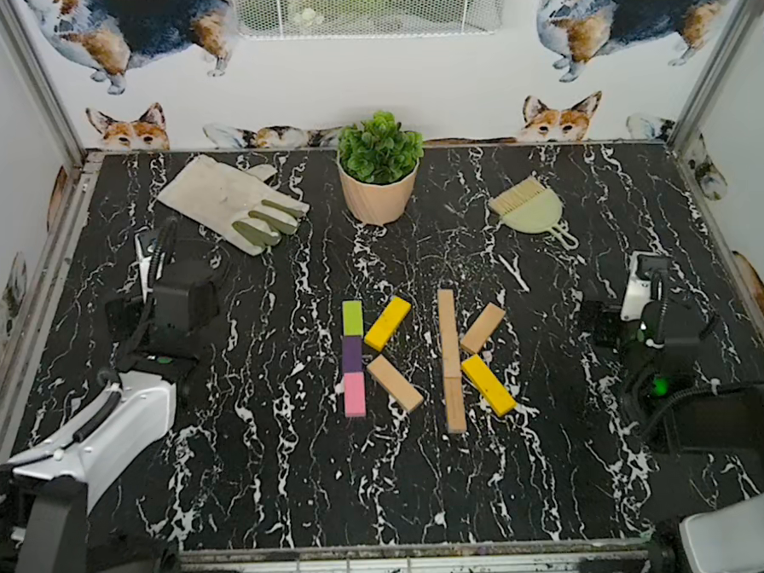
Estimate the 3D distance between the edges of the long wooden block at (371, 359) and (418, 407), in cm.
9.5
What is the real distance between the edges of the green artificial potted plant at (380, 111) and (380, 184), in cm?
12.0
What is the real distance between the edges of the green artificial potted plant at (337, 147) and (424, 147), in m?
0.14
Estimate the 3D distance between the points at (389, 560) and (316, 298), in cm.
38.8
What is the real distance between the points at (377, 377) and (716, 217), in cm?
72.5
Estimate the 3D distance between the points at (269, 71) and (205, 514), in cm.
71.7
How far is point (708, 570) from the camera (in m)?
0.62
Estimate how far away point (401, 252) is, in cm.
108.4
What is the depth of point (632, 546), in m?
0.81
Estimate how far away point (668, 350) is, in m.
0.70
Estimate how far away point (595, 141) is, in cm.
126.9
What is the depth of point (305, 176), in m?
1.20
